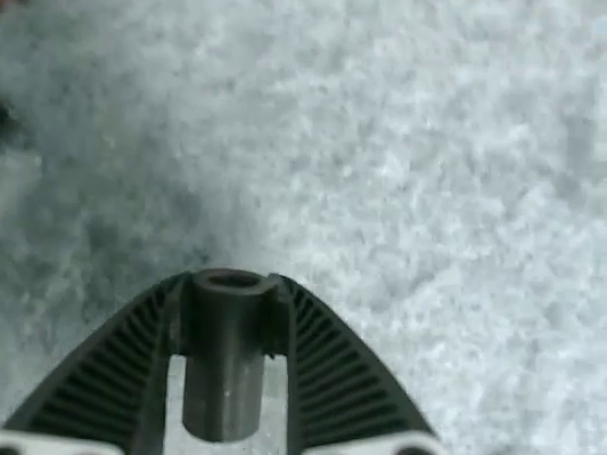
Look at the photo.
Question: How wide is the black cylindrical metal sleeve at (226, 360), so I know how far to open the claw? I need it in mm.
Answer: I'd estimate 16 mm.

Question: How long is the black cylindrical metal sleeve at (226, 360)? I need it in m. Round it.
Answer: It's 0.04 m long.

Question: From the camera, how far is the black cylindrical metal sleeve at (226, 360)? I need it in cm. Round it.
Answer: The depth is 11 cm.

